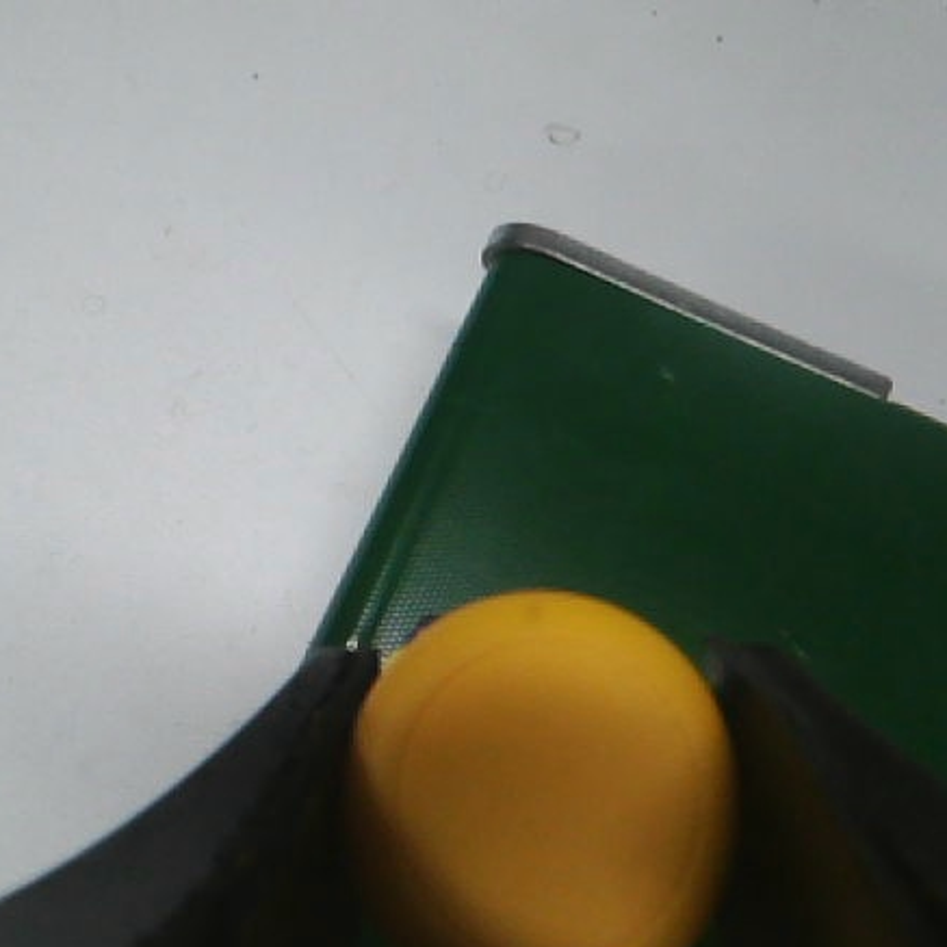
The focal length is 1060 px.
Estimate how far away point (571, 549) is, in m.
0.187
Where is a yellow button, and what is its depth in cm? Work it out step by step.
Location: (542, 768)
Endpoints: (349, 806), (733, 806)
Size in pixels = 733 − 349 = 384 px
Actual size ≈ 3.8 cm
Distance = focal length × actual size / size in pixels = 1060 × 3.8 / 384 = 10.5 cm
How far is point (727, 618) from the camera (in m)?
0.187
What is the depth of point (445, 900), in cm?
9.8
